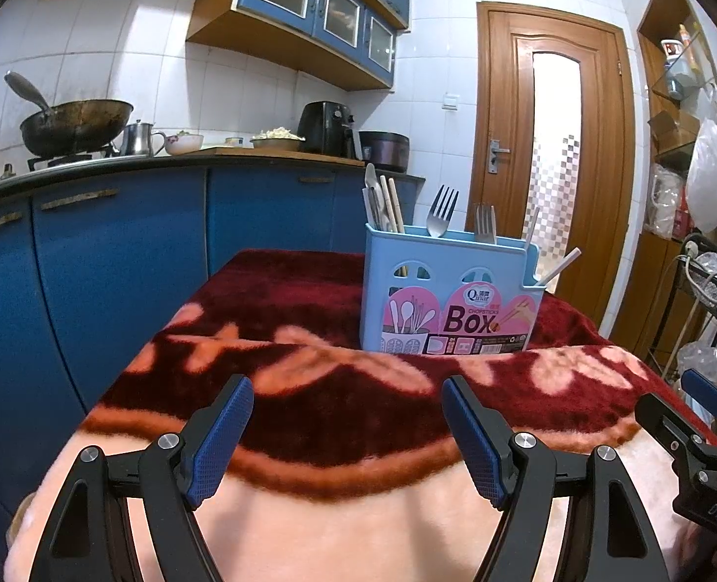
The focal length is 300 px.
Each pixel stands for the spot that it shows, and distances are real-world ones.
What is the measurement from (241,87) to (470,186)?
119.3cm

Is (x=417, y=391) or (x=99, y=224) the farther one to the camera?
(x=99, y=224)

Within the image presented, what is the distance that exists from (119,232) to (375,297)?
48.6 cm

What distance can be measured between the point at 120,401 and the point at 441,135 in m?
1.676

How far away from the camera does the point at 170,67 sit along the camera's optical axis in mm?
709

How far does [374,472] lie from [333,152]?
123.3 cm

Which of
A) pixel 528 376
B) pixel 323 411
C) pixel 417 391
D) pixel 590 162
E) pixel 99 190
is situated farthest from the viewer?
pixel 590 162

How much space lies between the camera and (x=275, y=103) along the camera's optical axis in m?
1.187

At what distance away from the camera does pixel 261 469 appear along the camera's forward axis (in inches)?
5.57

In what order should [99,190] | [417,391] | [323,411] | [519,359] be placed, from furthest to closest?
[99,190]
[519,359]
[417,391]
[323,411]

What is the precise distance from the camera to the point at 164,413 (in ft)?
0.533

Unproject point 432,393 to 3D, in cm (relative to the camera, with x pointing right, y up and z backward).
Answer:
(5.6, -7.7, -21.6)

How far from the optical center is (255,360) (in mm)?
235

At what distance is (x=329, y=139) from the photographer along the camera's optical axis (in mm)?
1139

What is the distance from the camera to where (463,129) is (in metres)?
1.361

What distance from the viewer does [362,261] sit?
544mm

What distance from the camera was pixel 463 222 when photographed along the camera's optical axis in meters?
1.510

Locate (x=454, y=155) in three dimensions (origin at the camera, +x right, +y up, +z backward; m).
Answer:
(0.507, 0.710, -1.429)

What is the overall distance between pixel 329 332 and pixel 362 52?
142.7 cm

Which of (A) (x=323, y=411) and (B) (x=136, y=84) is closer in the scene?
(A) (x=323, y=411)

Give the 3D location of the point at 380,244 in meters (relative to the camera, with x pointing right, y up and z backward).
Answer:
(0.018, 0.038, -0.247)

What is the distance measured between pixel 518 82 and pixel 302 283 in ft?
5.103

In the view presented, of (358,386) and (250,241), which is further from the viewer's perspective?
(250,241)
